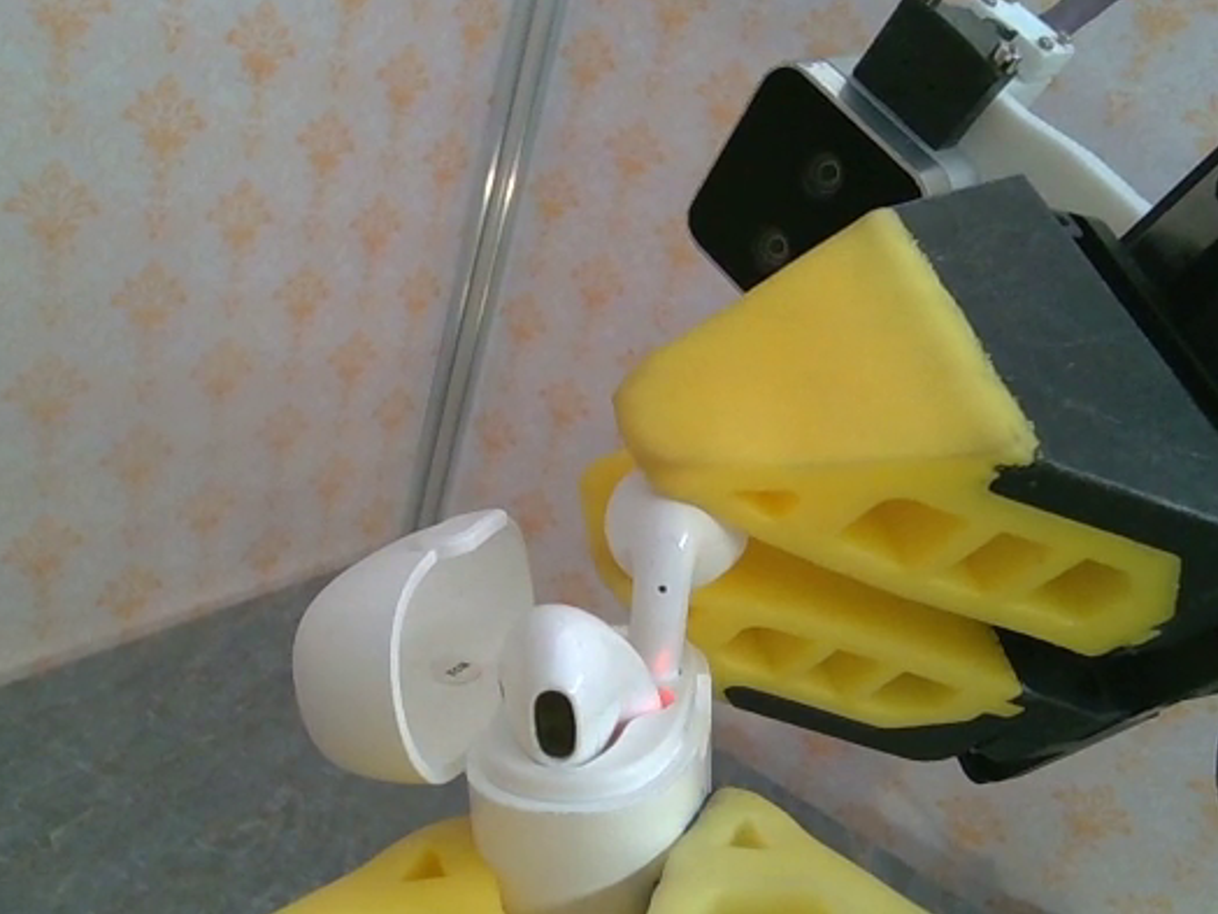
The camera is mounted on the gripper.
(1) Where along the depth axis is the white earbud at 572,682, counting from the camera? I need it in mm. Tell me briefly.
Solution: The white earbud at 572,682 lies at roughly 73 mm from the camera.
